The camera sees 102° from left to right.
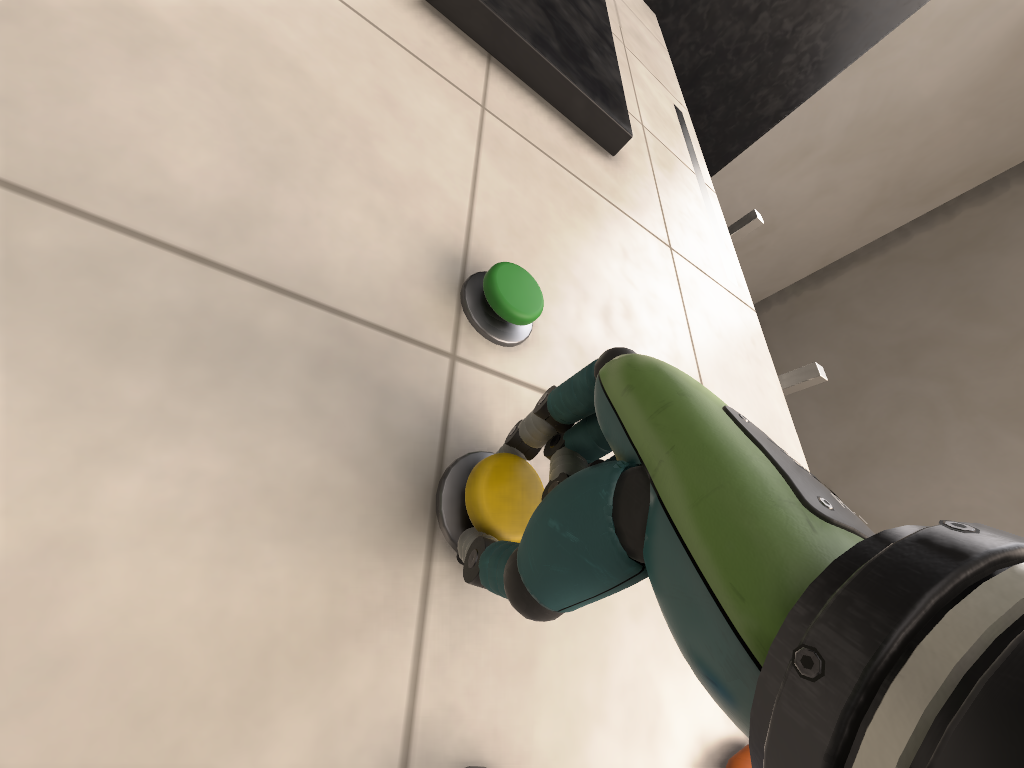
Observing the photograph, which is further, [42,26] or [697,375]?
[697,375]

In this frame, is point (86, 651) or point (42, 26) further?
point (42, 26)

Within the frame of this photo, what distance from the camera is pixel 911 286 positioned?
2503 mm

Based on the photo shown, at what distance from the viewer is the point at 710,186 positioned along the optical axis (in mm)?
681

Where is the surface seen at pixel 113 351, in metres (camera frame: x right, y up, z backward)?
(-0.133, 0.011, -0.138)

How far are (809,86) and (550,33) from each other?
1177 mm

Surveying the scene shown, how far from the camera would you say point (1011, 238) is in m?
2.21

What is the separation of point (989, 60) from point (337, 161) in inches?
117.72

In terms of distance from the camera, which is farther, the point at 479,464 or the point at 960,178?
the point at 960,178

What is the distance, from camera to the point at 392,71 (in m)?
0.29

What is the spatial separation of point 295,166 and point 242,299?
3.42 inches

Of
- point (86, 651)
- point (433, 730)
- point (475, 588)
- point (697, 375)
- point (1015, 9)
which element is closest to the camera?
point (86, 651)

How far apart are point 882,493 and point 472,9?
9.924ft

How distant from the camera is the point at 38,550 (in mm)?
112

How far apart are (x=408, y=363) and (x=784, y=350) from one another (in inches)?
136.64

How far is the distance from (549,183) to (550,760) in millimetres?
382

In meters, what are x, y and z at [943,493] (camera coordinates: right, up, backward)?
(2.210, -0.561, -2.120)

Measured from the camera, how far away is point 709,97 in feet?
3.89

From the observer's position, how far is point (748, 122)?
48.86 inches

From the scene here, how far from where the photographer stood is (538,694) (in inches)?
6.95

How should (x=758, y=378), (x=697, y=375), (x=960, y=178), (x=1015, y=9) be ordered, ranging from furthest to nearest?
(x=960, y=178) > (x=1015, y=9) > (x=758, y=378) > (x=697, y=375)

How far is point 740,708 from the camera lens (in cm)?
6.6

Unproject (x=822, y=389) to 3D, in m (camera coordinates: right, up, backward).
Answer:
(2.045, -0.036, -2.725)
